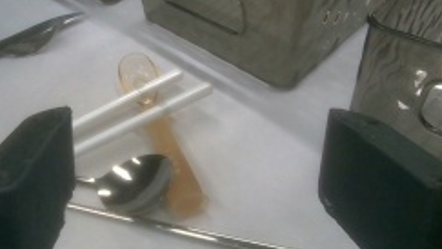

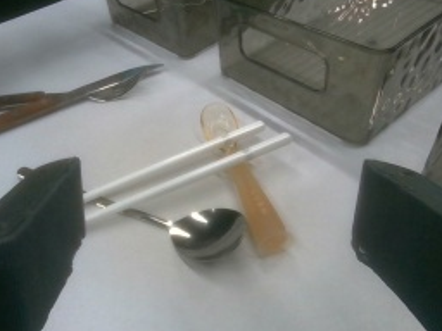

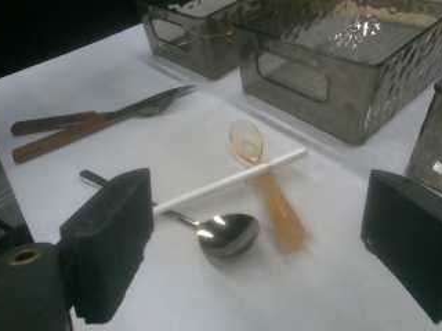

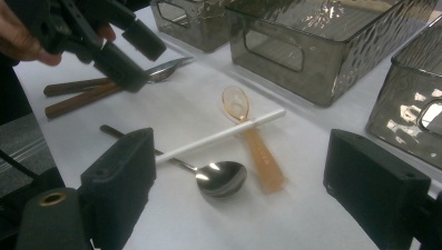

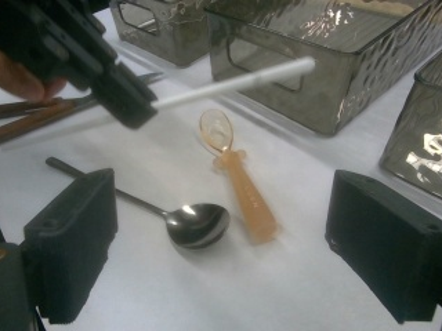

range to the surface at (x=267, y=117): 11.3 inches
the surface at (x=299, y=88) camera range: 9.9 inches
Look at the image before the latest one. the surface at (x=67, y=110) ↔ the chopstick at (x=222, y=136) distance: 8.2 inches
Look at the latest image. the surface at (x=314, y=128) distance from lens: 10.4 inches
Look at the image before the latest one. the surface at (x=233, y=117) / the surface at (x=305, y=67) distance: 3.5 inches
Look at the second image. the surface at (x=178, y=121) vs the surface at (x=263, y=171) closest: the surface at (x=263, y=171)
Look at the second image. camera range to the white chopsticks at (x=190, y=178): 9.6 inches
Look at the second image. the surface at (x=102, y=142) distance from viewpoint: 11.6 inches
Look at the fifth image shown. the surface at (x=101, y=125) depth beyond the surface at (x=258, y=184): 2.4 inches
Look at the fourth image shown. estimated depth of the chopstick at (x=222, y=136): 9.5 inches
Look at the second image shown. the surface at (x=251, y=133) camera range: 11.0 inches
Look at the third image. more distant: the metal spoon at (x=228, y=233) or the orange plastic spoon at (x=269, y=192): the orange plastic spoon
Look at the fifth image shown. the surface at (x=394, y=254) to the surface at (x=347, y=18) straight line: 16.5 inches
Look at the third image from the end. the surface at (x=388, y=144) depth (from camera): 9.9 inches
